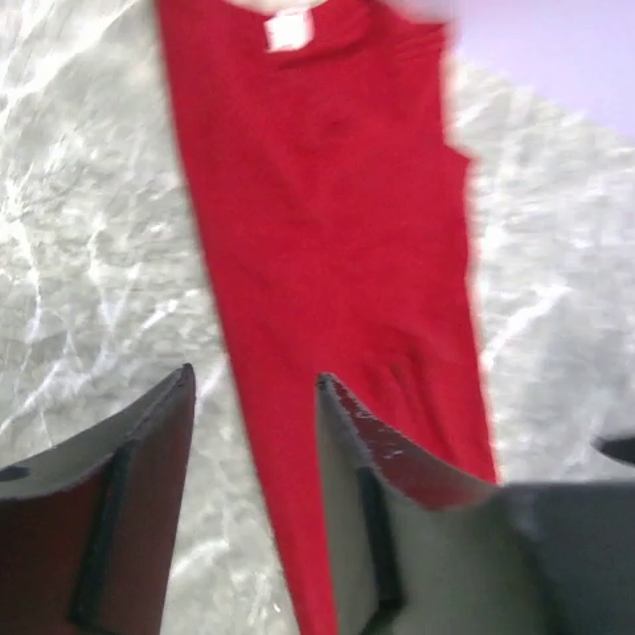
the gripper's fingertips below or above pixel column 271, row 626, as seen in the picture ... Above.
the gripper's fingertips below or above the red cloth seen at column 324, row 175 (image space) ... Below.
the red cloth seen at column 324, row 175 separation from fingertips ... 25.0cm.
